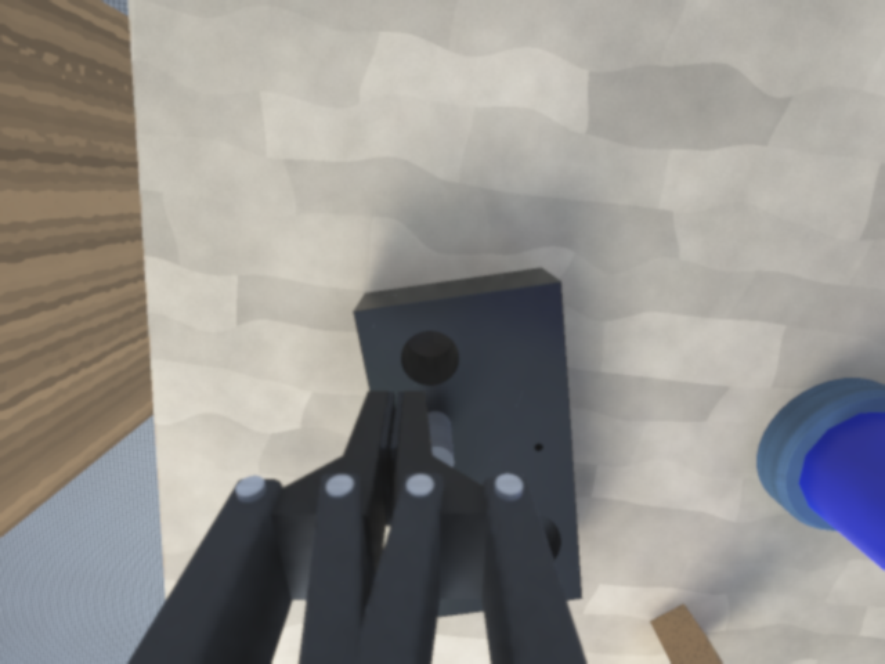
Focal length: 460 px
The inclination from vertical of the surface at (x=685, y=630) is 0°.
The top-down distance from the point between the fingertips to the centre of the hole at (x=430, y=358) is 19mm.
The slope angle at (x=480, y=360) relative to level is 0°.
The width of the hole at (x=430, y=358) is 27mm.
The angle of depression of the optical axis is 73°.
